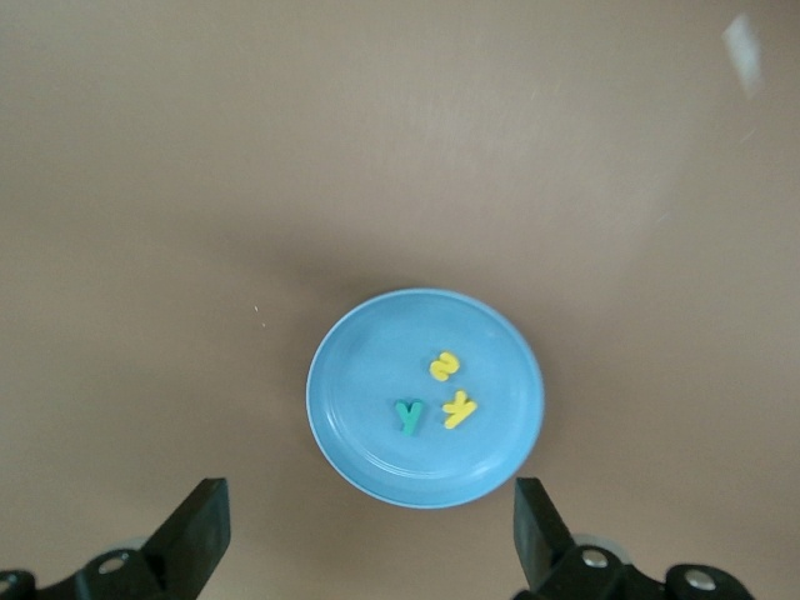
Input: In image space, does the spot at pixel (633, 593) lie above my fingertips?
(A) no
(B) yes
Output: A
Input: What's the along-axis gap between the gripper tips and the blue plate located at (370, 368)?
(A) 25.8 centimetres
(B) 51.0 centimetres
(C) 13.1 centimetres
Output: A
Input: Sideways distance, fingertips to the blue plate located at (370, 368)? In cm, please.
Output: left 1.9 centimetres
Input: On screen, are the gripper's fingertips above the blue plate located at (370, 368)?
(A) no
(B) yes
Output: A
